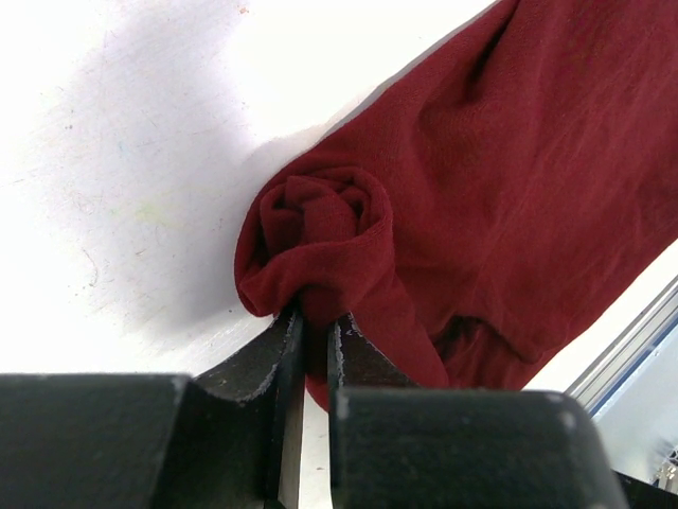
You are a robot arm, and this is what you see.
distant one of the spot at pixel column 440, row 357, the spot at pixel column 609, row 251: spot at pixel column 609, row 251
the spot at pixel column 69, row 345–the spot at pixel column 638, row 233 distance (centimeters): 33.3
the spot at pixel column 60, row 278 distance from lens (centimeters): 11.9
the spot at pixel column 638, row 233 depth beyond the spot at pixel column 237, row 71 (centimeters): 16.2
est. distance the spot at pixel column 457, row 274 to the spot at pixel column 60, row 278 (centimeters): 15.3
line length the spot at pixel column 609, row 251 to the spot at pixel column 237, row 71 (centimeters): 26.4
